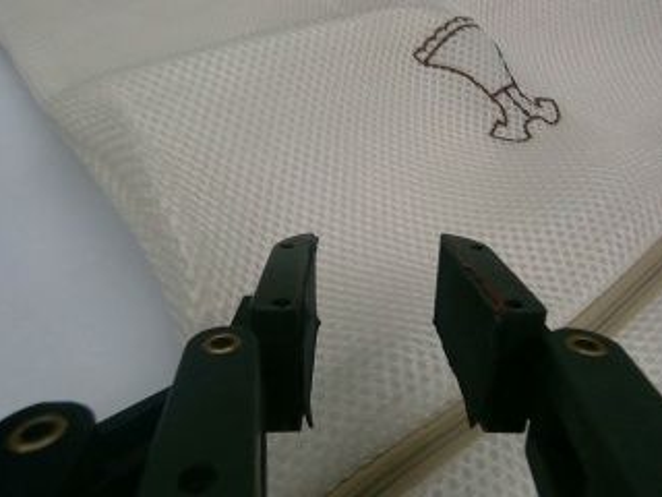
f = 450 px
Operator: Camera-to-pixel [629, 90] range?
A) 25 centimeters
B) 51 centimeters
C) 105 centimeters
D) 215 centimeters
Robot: A
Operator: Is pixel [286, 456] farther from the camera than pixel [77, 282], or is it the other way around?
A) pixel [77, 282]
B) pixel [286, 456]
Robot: A
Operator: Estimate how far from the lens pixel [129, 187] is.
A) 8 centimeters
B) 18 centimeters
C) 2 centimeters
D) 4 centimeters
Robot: B
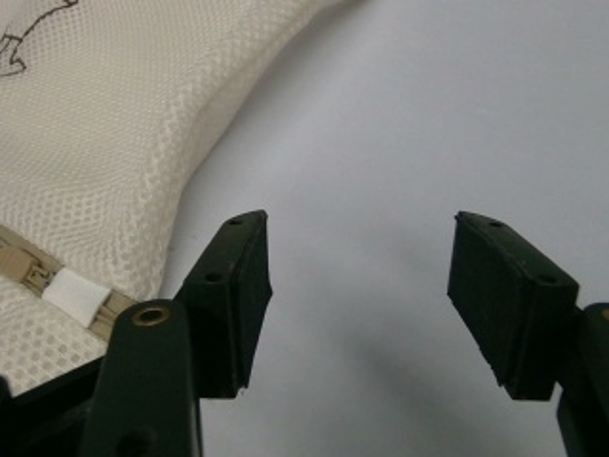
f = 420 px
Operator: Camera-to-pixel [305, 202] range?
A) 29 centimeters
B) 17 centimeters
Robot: B
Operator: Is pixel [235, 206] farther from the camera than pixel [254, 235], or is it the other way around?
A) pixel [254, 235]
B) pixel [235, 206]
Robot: B
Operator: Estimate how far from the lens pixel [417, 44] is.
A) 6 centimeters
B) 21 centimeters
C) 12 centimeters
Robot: B
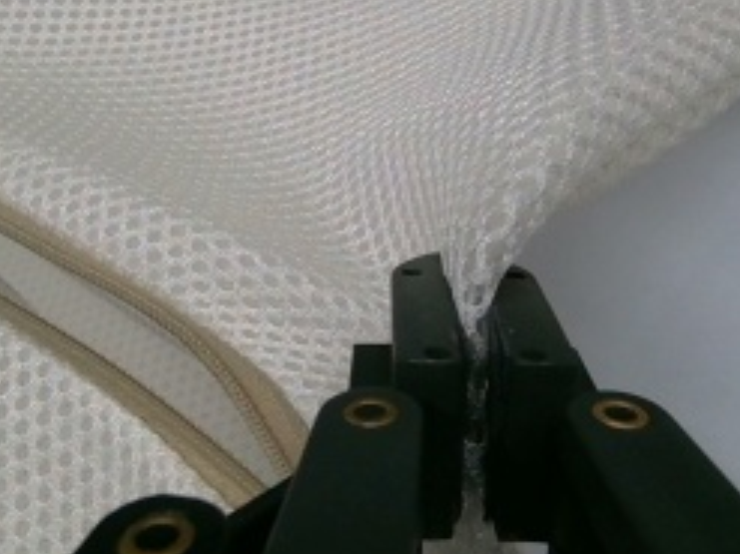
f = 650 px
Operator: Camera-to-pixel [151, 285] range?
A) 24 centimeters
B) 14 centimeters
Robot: B
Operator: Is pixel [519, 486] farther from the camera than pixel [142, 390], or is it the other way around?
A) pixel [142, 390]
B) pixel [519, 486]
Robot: A
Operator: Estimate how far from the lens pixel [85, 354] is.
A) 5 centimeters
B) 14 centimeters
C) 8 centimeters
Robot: B
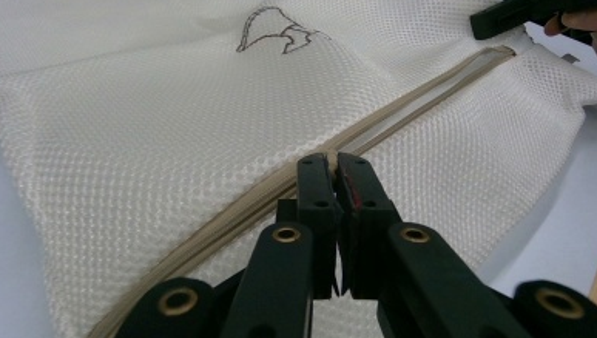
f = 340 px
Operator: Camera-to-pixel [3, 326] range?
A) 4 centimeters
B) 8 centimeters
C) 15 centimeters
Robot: C
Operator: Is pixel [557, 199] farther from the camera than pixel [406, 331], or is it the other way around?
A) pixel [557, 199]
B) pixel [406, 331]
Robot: A
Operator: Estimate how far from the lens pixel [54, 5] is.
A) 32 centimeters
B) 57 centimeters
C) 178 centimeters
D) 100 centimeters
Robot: A
